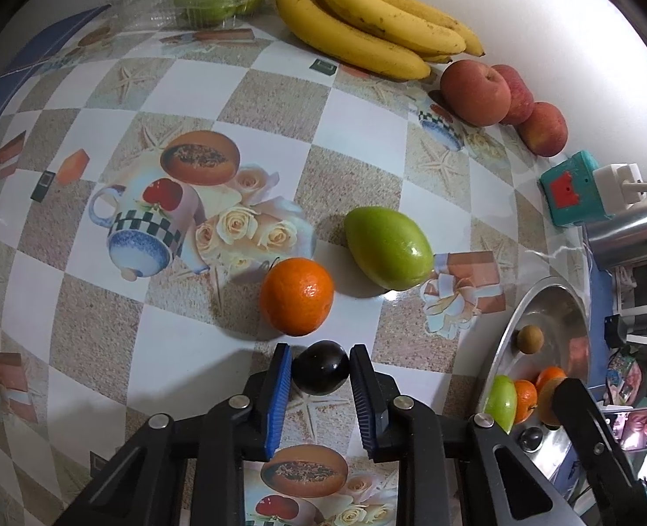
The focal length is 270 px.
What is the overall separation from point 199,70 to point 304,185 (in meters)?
0.136

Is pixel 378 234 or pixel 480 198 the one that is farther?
pixel 480 198

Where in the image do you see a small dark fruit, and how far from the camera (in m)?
[321, 367], 0.111 m

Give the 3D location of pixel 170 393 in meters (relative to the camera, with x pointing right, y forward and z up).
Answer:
(-0.083, 0.115, -0.069)

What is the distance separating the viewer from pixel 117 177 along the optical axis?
0.423 ft

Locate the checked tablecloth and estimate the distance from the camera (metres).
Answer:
[357, 117], 0.178 metres

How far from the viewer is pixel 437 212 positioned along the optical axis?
0.592ft

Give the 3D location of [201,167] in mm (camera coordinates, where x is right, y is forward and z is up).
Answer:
(-73, 144, 59)

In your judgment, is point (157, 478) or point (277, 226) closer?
point (157, 478)

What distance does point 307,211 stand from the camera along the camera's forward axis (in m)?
0.157

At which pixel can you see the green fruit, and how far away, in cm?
(388, 248), 12.9 cm

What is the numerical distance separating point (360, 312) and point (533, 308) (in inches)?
6.85

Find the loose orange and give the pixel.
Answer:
[297, 296]

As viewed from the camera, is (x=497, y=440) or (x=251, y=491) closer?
(x=497, y=440)

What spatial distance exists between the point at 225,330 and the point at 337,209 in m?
0.095

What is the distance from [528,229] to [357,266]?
0.201m

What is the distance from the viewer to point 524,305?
0.151 m

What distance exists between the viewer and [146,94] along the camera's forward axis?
0.142 meters

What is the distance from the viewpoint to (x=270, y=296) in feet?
0.372

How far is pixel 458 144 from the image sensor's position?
206 millimetres

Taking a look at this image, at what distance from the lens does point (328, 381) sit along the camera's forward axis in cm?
11.1
